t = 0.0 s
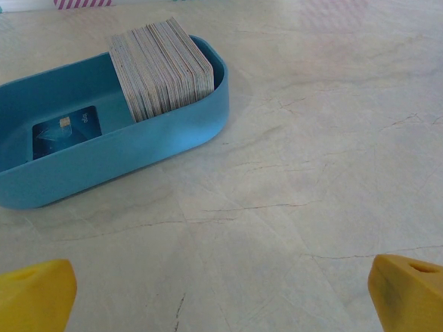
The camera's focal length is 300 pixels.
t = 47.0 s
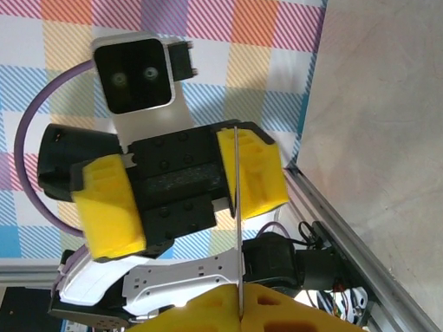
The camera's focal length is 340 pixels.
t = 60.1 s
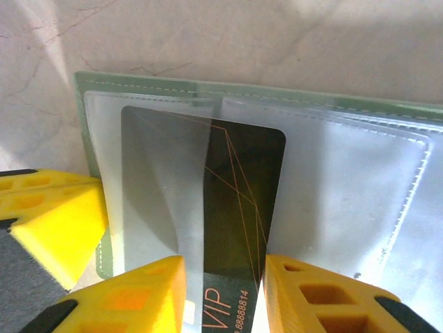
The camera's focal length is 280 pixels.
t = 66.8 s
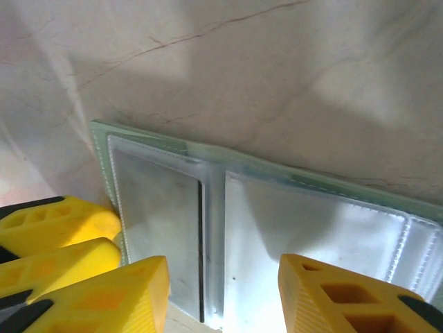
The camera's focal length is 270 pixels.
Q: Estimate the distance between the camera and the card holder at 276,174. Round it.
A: 9 centimeters
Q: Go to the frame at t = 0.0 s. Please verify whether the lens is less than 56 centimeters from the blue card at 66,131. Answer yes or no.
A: Yes
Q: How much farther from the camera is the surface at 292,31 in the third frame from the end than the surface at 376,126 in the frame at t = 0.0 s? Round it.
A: 47 centimeters
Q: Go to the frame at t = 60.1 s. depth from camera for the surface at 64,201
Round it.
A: 10 centimeters
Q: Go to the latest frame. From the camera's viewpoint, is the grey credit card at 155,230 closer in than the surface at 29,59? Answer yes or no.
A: Yes
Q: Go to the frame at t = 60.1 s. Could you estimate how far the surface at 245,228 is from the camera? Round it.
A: 9 centimeters
